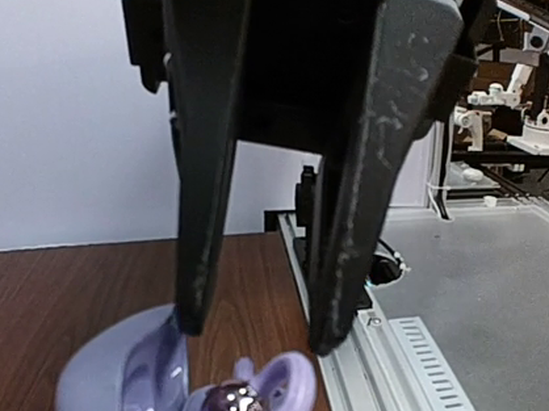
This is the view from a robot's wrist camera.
### Order point (233, 286) and point (1, 179) by distance to the camera: which is closest? Reply in plain English.
For point (233, 286) versus point (1, 179), closer to the camera is point (233, 286).

### Please determine how far apart point (448, 260) and point (476, 314) are. Reply in plain English.
The distance separating point (448, 260) and point (476, 314) is roughly 0.138 m.

### How far off is point (1, 179) from point (168, 164)? Reply in plain English.
distance from point (168, 164) to point (1, 179) is roughly 0.317 m

### Is the distance from the camera to point (293, 8) greater than the distance to point (448, 260)? Return a boolean.
false

### Report the point-to-point distance between point (293, 8) and point (352, 15). Reply in plain English.
Between point (293, 8) and point (352, 15), the distance is 0.014 m.

### Now determine: point (476, 314) or point (168, 164), which is farther from the camera? Reply in plain English.
Out of point (476, 314) and point (168, 164), the one further from the camera is point (168, 164).

